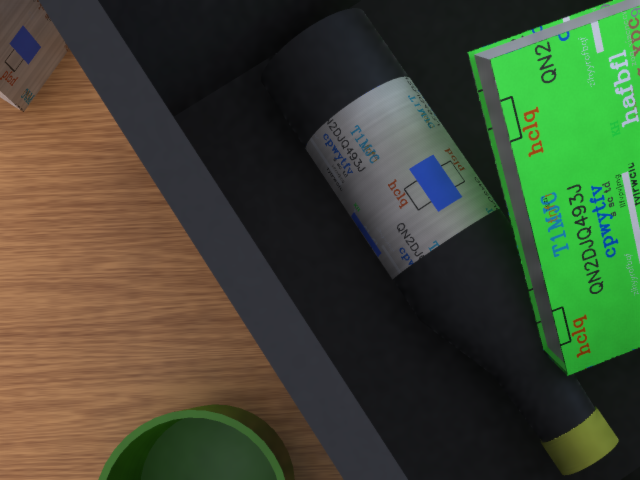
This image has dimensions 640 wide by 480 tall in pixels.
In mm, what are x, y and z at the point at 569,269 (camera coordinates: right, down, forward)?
(101, 12, 370)

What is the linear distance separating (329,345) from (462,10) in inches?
7.41

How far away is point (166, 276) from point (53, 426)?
9.2cm

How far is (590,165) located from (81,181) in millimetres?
254

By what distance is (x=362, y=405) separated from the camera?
0.448 metres

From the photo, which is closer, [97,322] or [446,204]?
[446,204]

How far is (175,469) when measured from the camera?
44.4cm

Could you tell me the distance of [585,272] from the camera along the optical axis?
371 millimetres

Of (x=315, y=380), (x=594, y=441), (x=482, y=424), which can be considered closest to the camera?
(x=315, y=380)

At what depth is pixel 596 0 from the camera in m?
0.481

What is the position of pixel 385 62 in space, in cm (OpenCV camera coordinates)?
(3.0, -8.2, 42.1)

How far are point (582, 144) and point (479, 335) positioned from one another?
0.327 ft

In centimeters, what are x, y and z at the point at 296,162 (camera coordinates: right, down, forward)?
(-1.2, -4.0, 46.7)

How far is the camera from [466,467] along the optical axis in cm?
44.4

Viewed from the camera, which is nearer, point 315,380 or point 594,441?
point 315,380

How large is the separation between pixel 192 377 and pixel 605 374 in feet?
0.669

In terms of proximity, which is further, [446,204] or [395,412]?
[395,412]

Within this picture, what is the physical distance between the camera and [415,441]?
17.55 inches

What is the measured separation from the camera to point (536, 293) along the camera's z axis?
1.292 feet

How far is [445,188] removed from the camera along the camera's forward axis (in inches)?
15.94

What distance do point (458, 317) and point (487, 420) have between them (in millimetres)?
72

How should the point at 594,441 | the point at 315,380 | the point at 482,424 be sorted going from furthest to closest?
the point at 482,424
the point at 594,441
the point at 315,380

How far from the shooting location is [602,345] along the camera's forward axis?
0.384 m
